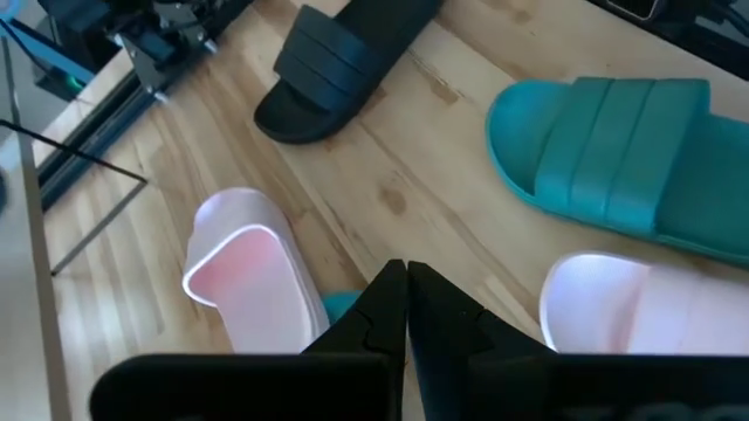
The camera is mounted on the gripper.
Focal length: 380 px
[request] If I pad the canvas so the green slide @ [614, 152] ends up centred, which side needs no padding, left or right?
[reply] left
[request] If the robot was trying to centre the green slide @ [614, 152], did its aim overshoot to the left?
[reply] yes
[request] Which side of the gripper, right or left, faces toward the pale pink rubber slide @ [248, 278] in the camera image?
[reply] left
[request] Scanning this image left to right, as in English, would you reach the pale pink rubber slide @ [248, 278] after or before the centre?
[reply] before
